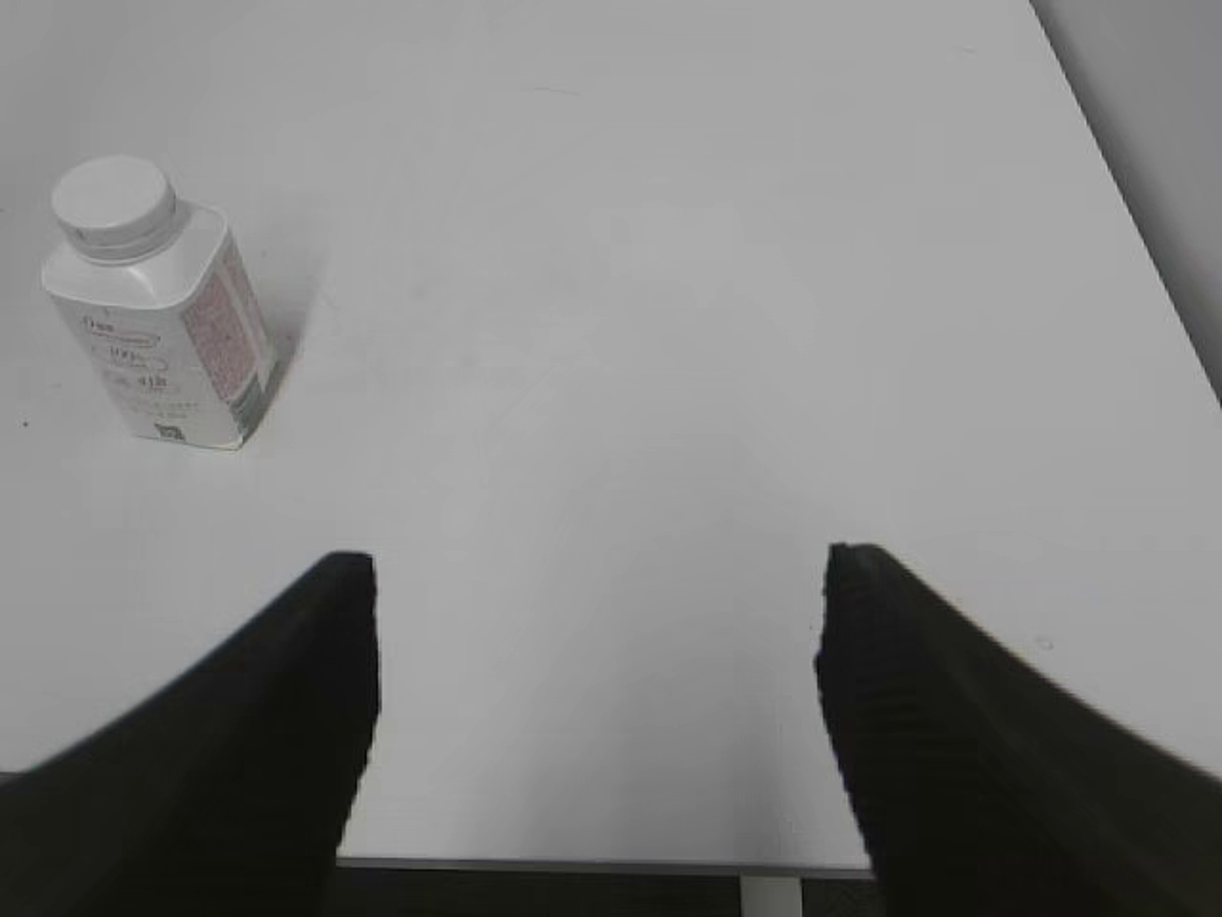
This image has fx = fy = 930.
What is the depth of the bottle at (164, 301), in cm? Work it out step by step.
True size ≈ 12.7 cm
Edge pixels: (78, 165), (249, 437)
Apparent size = sqrt((249 - 78)^2 + (437 - 165)^2) = 321 px
Distance = focal length * true size / apparent size = 930 * 12.7 / 321 = 36.8 cm
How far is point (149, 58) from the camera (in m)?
0.572
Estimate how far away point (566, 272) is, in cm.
48.8
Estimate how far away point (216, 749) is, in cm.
7.6
